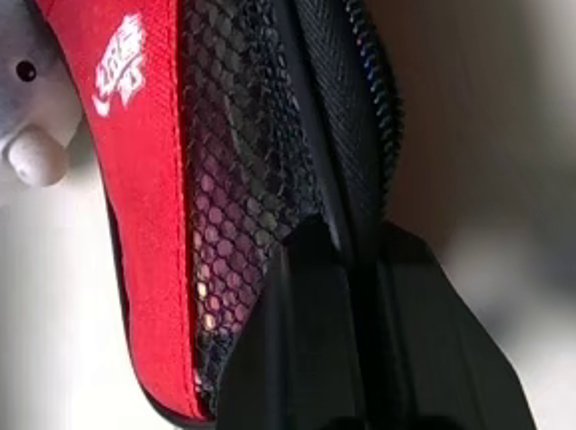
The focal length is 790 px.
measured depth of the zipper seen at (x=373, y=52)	11.3 cm
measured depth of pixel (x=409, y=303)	10.4 cm
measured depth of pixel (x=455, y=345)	9.6 cm
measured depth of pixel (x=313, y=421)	8.4 cm
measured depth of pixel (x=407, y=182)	16.5 cm
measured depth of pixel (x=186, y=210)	16.2 cm
